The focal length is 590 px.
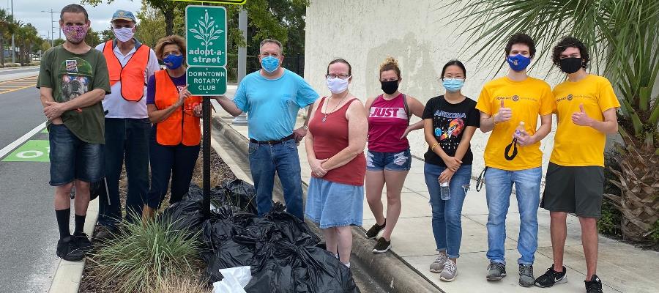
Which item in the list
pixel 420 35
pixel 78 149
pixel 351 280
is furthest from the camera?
pixel 420 35

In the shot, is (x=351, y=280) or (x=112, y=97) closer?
(x=351, y=280)

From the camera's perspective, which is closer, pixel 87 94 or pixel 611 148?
pixel 87 94

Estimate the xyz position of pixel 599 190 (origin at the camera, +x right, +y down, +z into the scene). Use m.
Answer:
(1.84, 0.30, 4.03)

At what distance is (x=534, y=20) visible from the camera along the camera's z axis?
4727mm

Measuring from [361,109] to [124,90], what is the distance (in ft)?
7.34

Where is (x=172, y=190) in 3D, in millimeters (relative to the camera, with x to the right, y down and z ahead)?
(-1436, 405, 5410)

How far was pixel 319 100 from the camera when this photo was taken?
479cm

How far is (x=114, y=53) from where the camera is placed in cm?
520

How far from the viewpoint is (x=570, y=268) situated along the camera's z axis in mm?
4691

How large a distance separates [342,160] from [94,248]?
2335 mm

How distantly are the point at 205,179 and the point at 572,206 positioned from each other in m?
2.90

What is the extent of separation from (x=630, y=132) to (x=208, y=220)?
375 centimetres

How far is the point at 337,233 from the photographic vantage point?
4406 millimetres

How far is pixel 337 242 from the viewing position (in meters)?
4.45

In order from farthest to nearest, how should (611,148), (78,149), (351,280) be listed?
(611,148), (78,149), (351,280)

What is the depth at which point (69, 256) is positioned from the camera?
4715 millimetres

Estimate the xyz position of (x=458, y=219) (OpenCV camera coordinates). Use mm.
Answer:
(971, 547, 4445)

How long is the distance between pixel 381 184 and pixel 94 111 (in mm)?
2419

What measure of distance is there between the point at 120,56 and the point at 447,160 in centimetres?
299

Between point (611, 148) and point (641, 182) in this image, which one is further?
point (611, 148)

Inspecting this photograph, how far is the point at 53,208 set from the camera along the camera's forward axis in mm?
6652

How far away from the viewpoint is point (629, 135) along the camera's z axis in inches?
204
